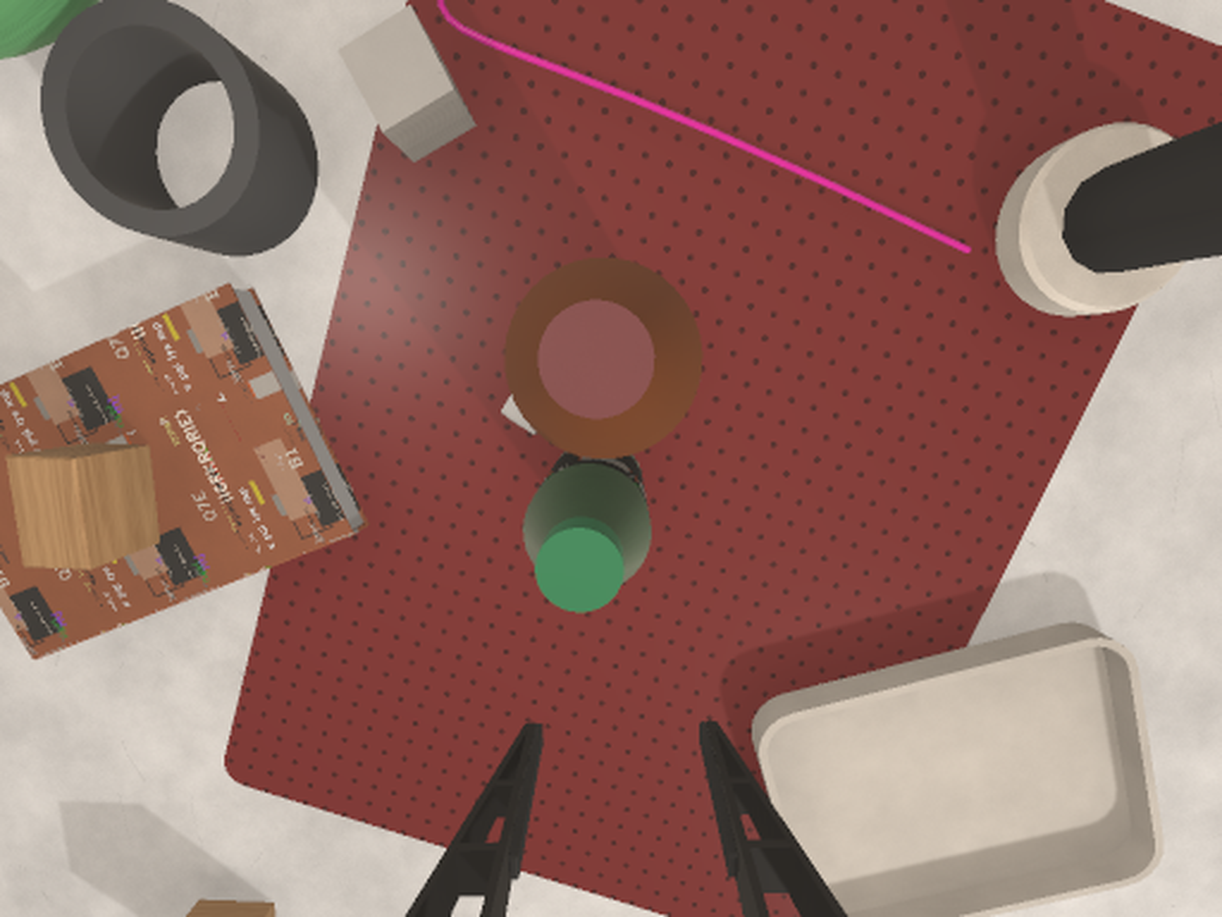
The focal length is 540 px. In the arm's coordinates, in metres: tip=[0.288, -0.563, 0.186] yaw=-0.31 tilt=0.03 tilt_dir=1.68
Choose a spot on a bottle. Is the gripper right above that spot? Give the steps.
Bottle: at (583, 543)
Where the gripper would land: (621, 583)
Error right in the image ~ -0.013 m
Error up in the image ~ 0.033 m
Image right, in the arm's axes = (cos(yaw), sin(yaw)) = (cos(-0.31), sin(-0.31)) = (0.952, -0.305)
Image up, in the arm's axes = (-sin(yaw), cos(yaw)) = (0.305, 0.952)
Move = error right * image right + error up * image up = -0.013 * (0.952, -0.305) + 0.033 * (0.305, 0.952) = (-0.002, 0.035) m
Goal = tip + move = (0.288, -0.563) + (-0.002, 0.035) = (0.286, -0.528) m
Distance to move = sqrt((-0.002)**2 + 0.035**2) = 0.035 m
Lined up (within 0.02 m)? 0.035 >= 0.02, so no
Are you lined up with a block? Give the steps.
Block: at (406, 84)
Where the gripper would land: (621, 583)
Error right in the image ~ -0.096 m
Error up in the image ~ 0.218 m
Image right, in the arm's axes = (cos(yaw), sin(yaw)) = (cos(-0.31), sin(-0.31)) = (0.952, -0.305)
Image up, in the arm's axes = (-sin(yaw), cos(yaw)) = (0.305, 0.952)
Move = error right * image right + error up * image up = -0.096 * (0.952, -0.305) + 0.218 * (0.305, 0.952) = (-0.025, 0.237) m
Goal = tip + move = (0.288, -0.563) + (-0.025, 0.237) = (0.263, -0.326) m
Distance to move = sqrt((-0.025)**2 + 0.237**2) = 0.238 m
Lined up (within 0.02 m)? 0.238 >= 0.02, so no
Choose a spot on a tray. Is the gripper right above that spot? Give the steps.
Tray: at (970, 777)
Where the gripper would land: (621, 583)
Error right in the image ~ 0.218 m
Error up in the image ~ -0.170 m
Image right, in the arm's axes = (cos(yaw), sin(yaw)) = (cos(-0.31), sin(-0.31)) = (0.952, -0.305)
Image up, in the arm's axes = (-sin(yaw), cos(yaw)) = (0.305, 0.952)
Move = error right * image right + error up * image up = 0.218 * (0.952, -0.305) + (-0.170) * (0.305, 0.952) = (0.156, -0.228) m
Goal = tip + move = (0.288, -0.563) + (0.156, -0.228) = (0.444, -0.791) m
Distance to move = sqrt(0.156**2 + (-0.228)**2) = 0.276 m
Lined up (within 0.02 m)? 0.276 >= 0.02, so no
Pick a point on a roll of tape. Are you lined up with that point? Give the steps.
Roll of tape: at (127, 106)
Where the gripper would land: (621, 583)
Error right in the image ~ -0.243 m
Error up in the image ~ 0.220 m
Image right, in the arm's axes = (cos(yaw), sin(yaw)) = (cos(-0.31), sin(-0.31)) = (0.952, -0.305)
Image up, in the arm's axes = (-sin(yaw), cos(yaw)) = (0.305, 0.952)
Move = error right * image right + error up * image up = -0.243 * (0.952, -0.305) + 0.220 * (0.305, 0.952) = (-0.164, 0.284) m
Goal = tip + move = (0.288, -0.563) + (-0.164, 0.284) = (0.124, -0.279) m
Distance to move = sqrt((-0.164)**2 + 0.284**2) = 0.328 m
Lined up (within 0.02 m)? 0.328 >= 0.02, so no
